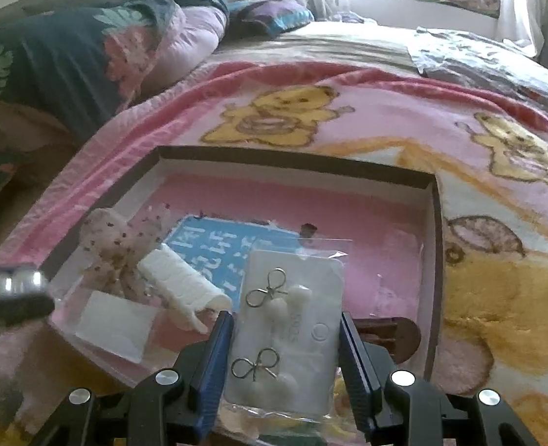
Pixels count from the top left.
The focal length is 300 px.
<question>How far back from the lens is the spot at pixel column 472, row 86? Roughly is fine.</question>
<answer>roughly 47 centimeters</answer>
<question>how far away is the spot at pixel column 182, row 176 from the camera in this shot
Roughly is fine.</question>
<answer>roughly 34 centimeters</answer>
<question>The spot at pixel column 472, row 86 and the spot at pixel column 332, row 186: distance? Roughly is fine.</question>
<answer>roughly 48 centimeters</answer>
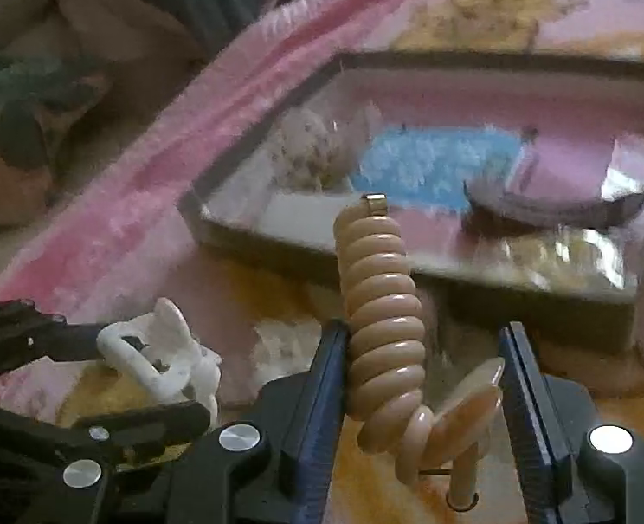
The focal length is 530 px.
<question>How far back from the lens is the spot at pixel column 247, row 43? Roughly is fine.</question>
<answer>roughly 60 centimeters</answer>
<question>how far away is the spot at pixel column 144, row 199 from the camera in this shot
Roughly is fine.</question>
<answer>roughly 48 centimeters</answer>
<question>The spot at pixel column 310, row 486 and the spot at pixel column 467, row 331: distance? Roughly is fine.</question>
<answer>roughly 20 centimeters</answer>
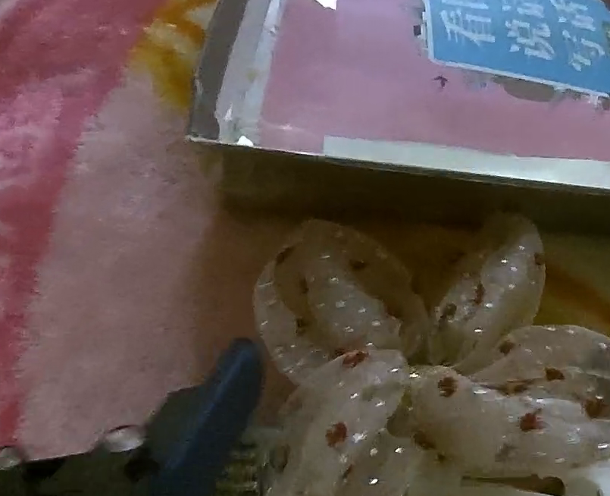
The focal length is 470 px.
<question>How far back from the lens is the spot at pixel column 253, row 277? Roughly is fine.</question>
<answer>roughly 15 centimeters</answer>
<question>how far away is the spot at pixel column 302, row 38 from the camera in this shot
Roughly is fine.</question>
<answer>roughly 19 centimeters</answer>
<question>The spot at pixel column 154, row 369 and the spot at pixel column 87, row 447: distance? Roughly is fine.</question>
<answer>roughly 4 centimeters</answer>
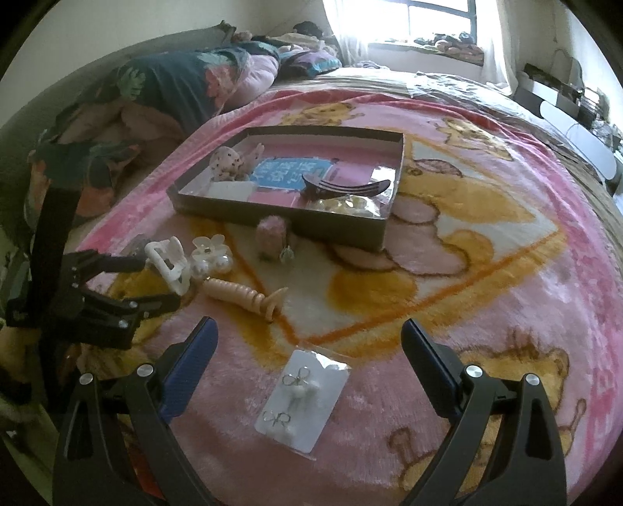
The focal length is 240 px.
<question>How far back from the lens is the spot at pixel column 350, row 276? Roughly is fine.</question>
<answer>roughly 21 centimeters</answer>
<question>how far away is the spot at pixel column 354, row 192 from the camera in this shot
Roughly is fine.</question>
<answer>roughly 26 centimeters</answer>
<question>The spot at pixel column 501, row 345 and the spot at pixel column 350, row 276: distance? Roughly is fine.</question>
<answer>roughly 15 centimeters</answer>
